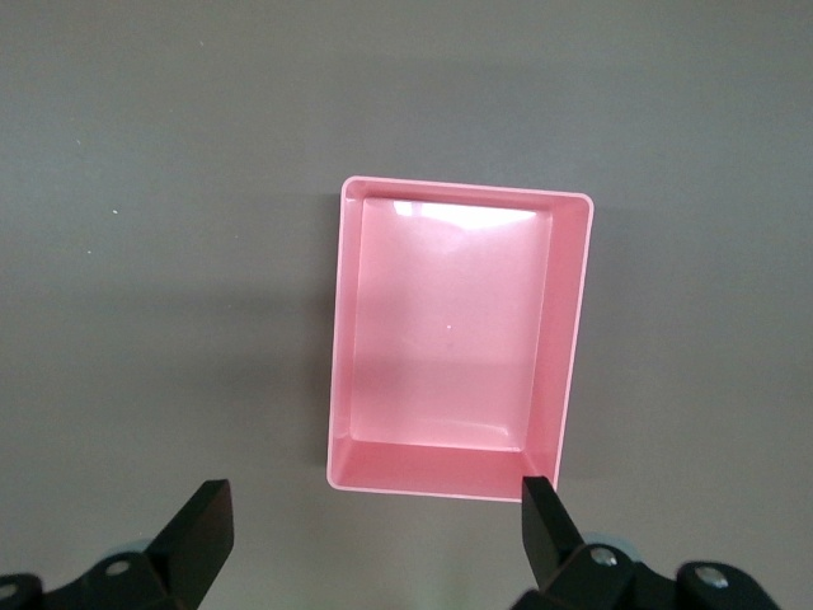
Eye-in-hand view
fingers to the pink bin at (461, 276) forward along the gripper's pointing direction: 42.0 centimeters
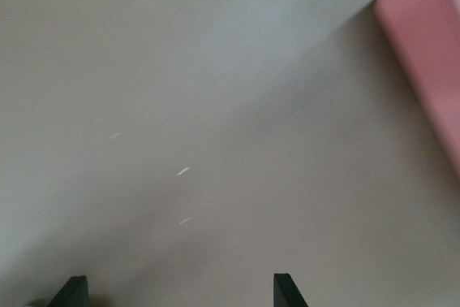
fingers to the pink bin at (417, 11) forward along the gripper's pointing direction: 15.6 centimeters
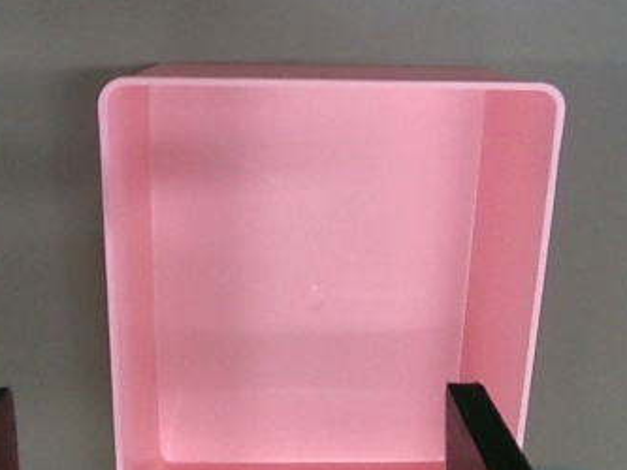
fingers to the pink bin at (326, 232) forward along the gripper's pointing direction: 32.9 centimeters
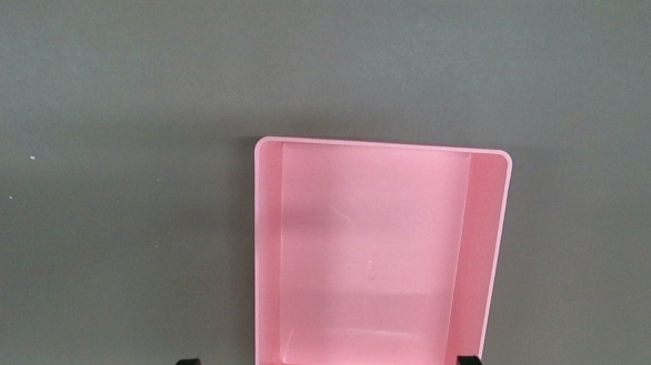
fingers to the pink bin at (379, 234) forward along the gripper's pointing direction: 35.9 centimeters
